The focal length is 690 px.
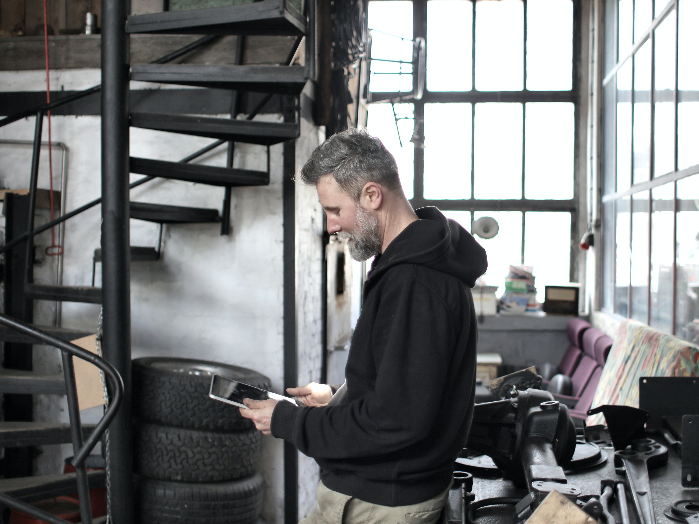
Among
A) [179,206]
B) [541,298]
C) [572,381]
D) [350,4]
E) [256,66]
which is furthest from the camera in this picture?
[541,298]

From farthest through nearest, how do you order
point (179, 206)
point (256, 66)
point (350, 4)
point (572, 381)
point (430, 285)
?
1. point (572, 381)
2. point (350, 4)
3. point (179, 206)
4. point (256, 66)
5. point (430, 285)

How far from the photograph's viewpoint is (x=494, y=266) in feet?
26.8

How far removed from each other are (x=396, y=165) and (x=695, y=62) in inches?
135

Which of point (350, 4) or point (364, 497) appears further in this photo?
point (350, 4)

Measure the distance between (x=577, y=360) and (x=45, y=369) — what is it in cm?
478

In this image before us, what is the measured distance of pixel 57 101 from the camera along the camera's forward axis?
10.9 ft

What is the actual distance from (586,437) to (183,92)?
2848 mm

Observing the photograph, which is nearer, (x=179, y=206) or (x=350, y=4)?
(x=179, y=206)

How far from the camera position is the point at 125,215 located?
3.19 metres

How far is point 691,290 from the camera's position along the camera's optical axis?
4391mm

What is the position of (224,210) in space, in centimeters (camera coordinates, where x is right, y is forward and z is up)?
(-68, 388, 28)

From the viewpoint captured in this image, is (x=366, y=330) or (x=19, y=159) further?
(x=19, y=159)

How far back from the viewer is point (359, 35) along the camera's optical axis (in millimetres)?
5110

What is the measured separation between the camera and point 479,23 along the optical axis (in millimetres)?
8074

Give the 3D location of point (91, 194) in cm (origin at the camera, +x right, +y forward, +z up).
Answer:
(-148, 410, 39)

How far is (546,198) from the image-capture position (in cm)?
796

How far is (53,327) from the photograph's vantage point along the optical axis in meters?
3.32

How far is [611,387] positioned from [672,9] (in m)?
2.78

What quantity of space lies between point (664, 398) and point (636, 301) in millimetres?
3737

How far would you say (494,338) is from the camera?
7.39m

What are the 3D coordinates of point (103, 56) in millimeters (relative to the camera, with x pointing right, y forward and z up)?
(-1096, 3193, 918)

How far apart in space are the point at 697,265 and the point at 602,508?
3.30m
